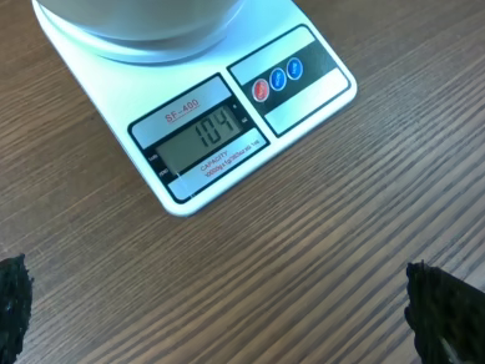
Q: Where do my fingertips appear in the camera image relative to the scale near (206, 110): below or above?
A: Below.
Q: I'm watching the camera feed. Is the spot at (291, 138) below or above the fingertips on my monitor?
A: Above.
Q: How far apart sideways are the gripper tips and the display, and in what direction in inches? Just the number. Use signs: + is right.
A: -0.6
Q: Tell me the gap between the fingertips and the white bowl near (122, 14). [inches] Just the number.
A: 5.4
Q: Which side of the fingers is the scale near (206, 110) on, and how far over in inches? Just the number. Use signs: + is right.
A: -0.5
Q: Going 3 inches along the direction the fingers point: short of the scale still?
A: Yes.
